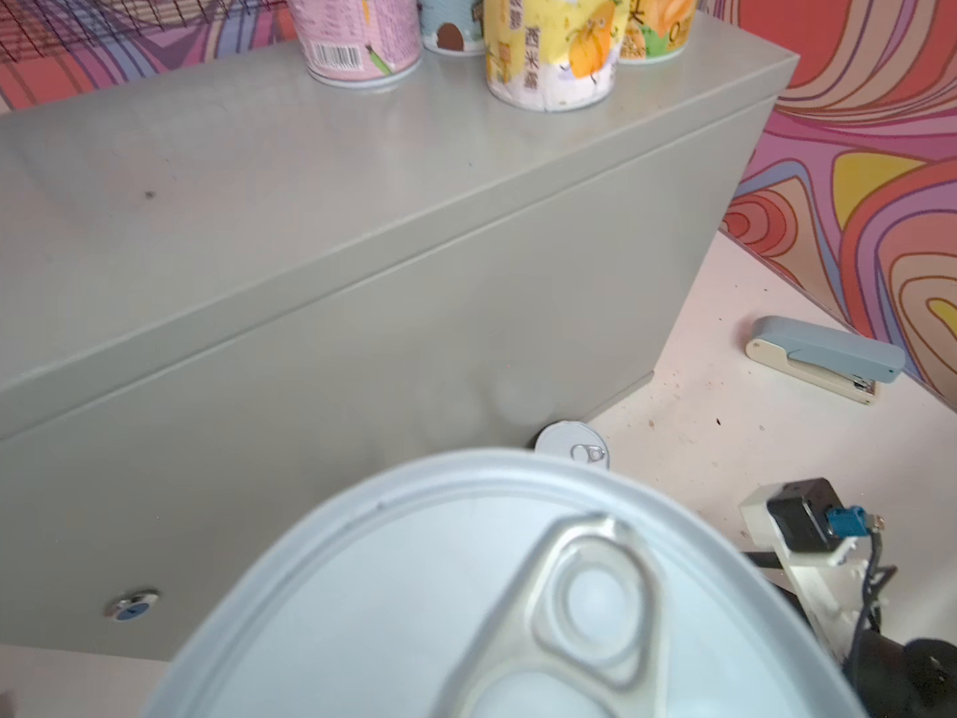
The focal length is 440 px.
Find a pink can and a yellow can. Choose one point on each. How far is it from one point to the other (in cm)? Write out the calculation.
Pink can: at (354, 3), depth ≈ 23.3 cm
Yellow can: at (557, 12), depth ≈ 20.6 cm
Difference across the image ≈ 10.5 cm
Depth difference = 23.3 - 20.6 = 2.7 cm
Straight-line distance = √(difference across the image² + depth difference²) = √(10.5² + 2.7²) = 10.8 cm
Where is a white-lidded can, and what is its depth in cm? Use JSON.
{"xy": [530, 625], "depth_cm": 17.9}
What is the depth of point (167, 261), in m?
0.18
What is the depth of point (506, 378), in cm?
34.5
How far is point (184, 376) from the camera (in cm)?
18.5
